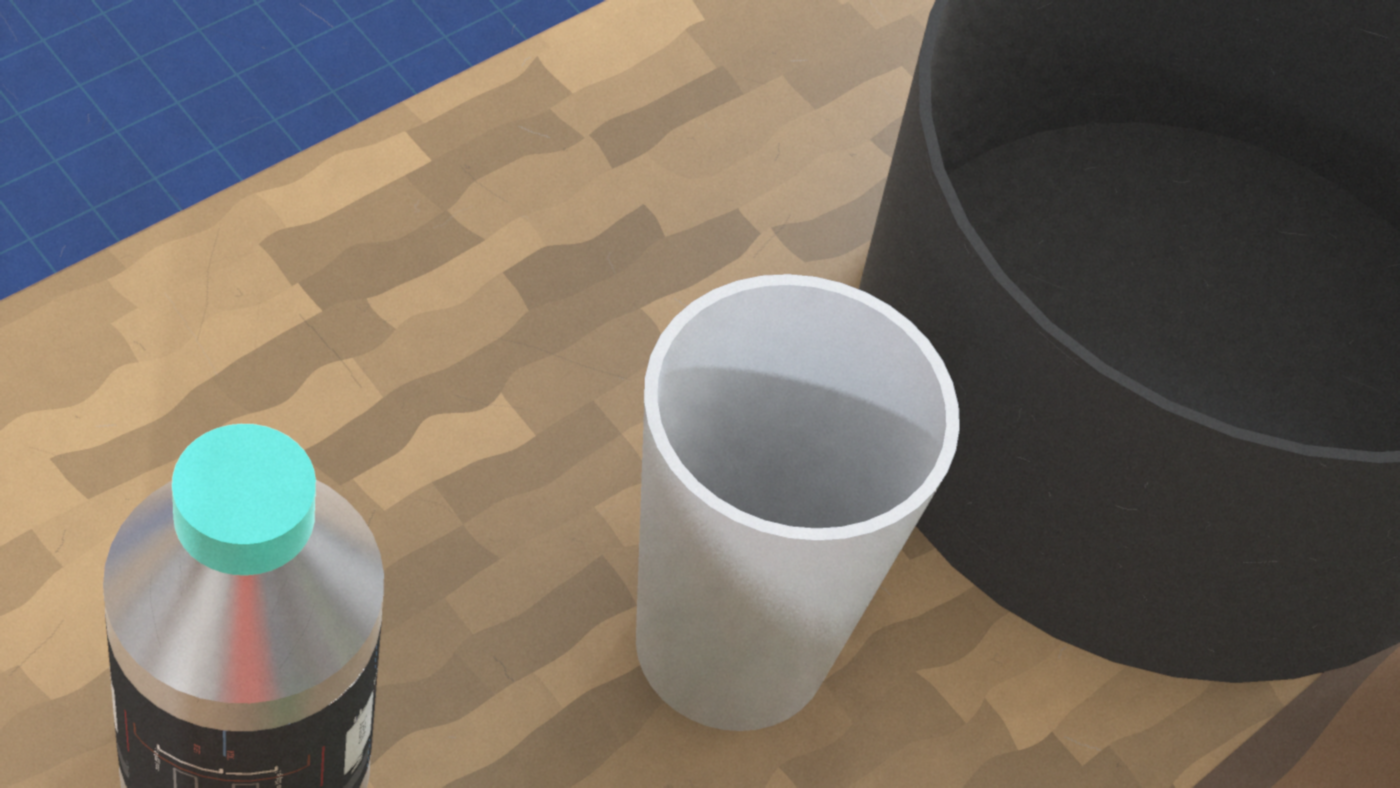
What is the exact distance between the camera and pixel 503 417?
76.7cm

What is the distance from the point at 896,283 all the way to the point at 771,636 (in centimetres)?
11.1

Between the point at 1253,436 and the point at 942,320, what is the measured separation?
0.294 feet

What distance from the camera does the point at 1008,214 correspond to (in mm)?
825

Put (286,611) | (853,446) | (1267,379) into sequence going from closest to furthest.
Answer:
(286,611), (853,446), (1267,379)

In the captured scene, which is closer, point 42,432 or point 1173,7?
point 42,432

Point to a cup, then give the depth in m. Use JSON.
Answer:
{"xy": [787, 449], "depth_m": 0.708}

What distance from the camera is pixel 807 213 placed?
2.695 feet

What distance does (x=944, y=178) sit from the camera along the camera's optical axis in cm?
68.5

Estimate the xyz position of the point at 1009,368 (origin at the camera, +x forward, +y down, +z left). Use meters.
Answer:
(0.684, -0.006, -0.076)

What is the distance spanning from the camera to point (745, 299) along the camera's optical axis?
662 millimetres

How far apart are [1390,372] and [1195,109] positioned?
0.101 m

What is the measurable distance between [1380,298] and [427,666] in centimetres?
30.8

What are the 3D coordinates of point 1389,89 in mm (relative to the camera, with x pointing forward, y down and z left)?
(813, -89, -201)

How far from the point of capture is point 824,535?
623mm

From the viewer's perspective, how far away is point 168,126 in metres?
1.922

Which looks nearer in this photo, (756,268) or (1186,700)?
(1186,700)

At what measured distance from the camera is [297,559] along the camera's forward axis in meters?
0.599
